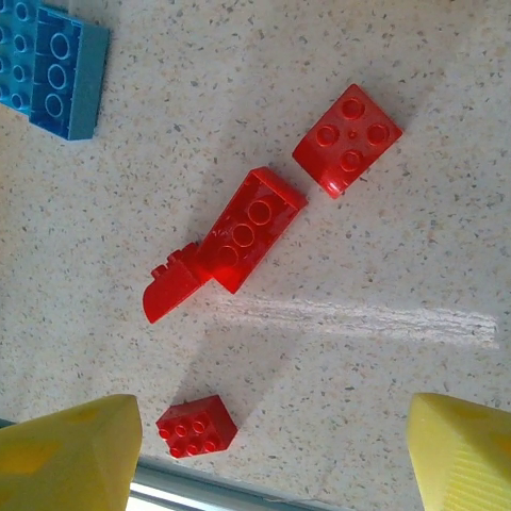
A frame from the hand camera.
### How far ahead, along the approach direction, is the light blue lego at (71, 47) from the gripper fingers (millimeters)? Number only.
182

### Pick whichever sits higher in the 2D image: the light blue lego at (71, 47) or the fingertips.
the light blue lego at (71, 47)

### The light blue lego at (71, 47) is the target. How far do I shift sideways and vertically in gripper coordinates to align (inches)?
4.2 left and 3.0 up

